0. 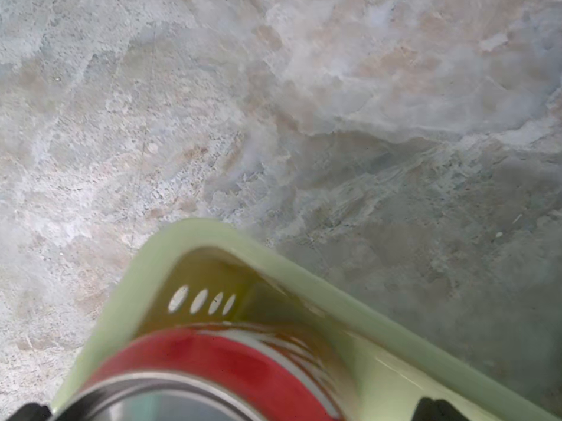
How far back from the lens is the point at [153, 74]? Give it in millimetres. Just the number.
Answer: 208
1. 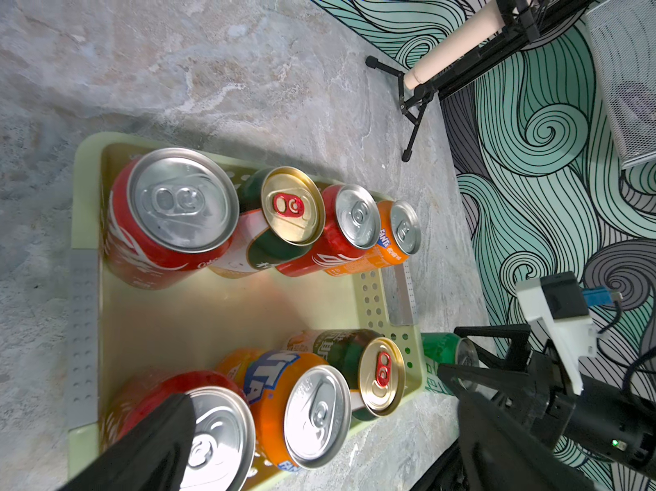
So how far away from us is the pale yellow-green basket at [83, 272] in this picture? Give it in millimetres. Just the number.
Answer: 135
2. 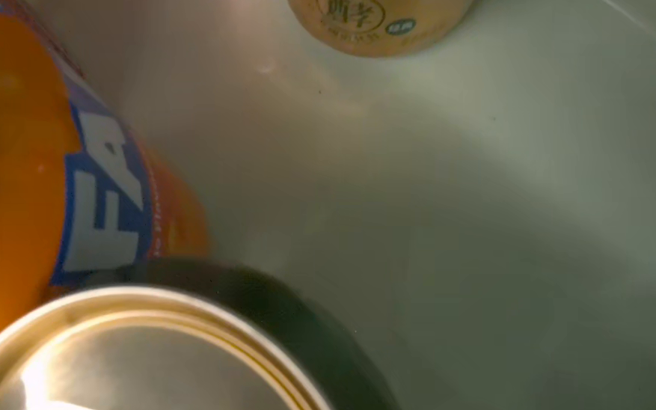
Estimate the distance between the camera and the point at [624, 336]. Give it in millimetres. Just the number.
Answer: 163
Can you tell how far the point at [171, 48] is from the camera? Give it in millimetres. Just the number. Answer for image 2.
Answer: 189
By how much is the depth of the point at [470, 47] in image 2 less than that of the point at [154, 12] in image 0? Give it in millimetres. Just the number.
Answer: 31
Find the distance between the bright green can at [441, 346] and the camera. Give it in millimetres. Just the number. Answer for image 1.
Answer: 312
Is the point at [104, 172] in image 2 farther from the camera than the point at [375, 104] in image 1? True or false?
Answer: false
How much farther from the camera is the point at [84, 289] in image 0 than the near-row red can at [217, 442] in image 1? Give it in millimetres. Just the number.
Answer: 51
